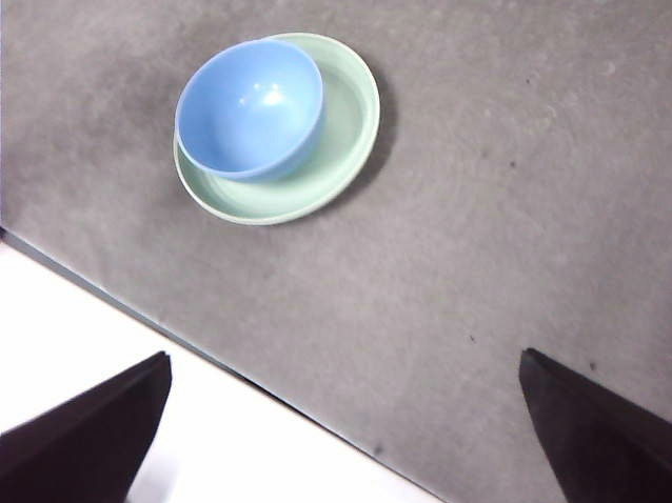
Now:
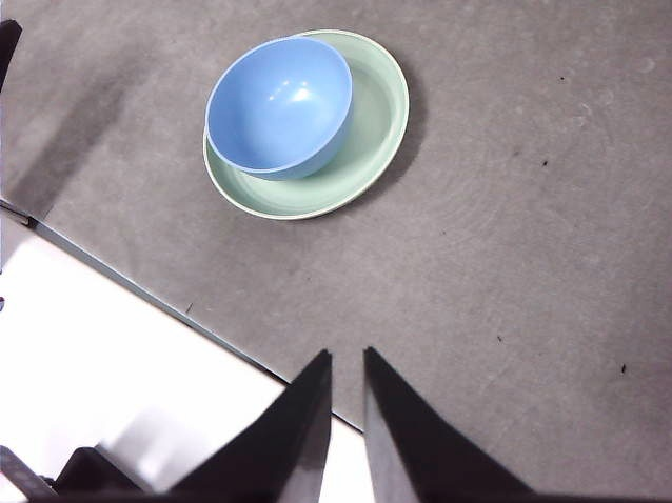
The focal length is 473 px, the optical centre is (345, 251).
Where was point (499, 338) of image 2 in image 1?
[472, 338]
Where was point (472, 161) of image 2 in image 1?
[443, 163]
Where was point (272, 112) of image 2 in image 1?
[243, 115]
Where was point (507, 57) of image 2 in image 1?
[475, 60]
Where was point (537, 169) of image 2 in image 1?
[505, 170]
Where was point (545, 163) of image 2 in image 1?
[512, 164]
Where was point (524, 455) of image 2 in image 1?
[497, 451]
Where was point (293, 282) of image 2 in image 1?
[268, 287]
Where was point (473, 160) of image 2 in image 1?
[444, 162]
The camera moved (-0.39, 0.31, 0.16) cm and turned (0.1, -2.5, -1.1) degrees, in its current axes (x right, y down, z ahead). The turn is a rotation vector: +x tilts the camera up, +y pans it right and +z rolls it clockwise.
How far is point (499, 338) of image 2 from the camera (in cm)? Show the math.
In image 1: (472, 338)
Lens distortion: small
Without the rotation = (472, 338) rotated by (-0.1, 2.5, 1.1) degrees = (493, 343)
Disparity in x = 493 - 499 = -6 px, too small to triangulate
Depth ~ 35.1 cm
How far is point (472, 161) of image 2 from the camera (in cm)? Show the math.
In image 1: (443, 163)
Lens distortion: small
Without the rotation = (443, 163) rotated by (-0.1, 2.5, 1.1) degrees = (466, 165)
Disparity in x = 466 - 472 = -6 px, too small to triangulate
Depth ~ 40.2 cm
